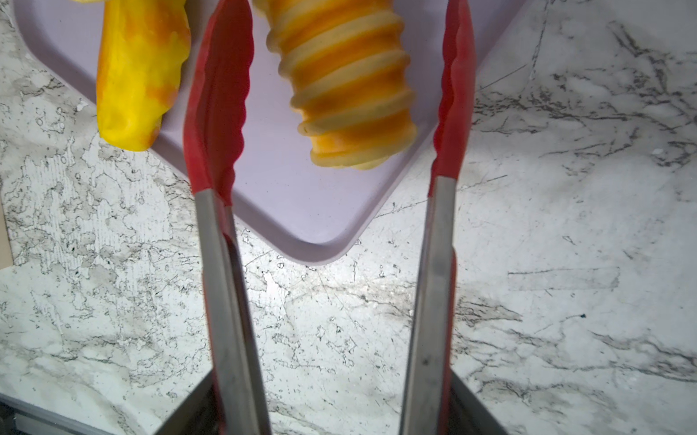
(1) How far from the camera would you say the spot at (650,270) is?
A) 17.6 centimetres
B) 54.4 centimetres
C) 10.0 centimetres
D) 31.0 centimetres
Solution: A
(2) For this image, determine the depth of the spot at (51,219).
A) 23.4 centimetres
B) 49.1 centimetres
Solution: A
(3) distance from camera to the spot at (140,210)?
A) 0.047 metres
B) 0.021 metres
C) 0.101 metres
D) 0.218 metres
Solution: D
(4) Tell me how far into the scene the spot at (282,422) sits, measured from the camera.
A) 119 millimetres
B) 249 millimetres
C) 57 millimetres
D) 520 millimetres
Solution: B
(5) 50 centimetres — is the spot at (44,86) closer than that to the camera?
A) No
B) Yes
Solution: B
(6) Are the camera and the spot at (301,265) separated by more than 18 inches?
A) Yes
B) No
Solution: B
